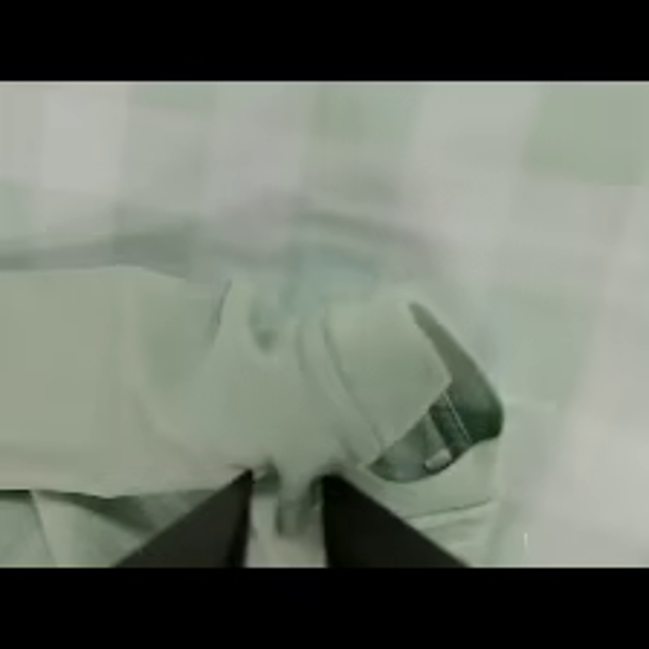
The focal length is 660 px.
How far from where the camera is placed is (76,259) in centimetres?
30.4

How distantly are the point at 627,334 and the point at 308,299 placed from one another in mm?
119

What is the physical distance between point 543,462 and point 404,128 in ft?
0.450

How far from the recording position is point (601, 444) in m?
0.247

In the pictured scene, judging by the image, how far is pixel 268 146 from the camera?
0.268 metres

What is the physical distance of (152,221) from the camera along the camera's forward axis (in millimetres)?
289

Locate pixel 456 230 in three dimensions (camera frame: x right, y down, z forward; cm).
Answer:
(6.6, -5.0, 25.1)

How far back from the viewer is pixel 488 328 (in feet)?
0.830

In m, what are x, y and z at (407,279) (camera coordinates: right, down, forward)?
(0.049, -0.032, 0.260)

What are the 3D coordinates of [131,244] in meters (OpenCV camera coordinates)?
(-0.066, -0.052, 0.294)

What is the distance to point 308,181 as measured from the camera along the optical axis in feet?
0.870

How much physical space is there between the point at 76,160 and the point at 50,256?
0.148 feet

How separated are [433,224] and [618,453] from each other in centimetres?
10.9

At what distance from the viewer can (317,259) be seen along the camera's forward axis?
0.270m

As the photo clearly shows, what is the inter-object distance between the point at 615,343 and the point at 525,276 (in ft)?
0.130

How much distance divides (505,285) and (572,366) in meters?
0.039

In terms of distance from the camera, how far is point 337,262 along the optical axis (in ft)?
0.877

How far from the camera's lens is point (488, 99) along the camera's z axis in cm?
24.1
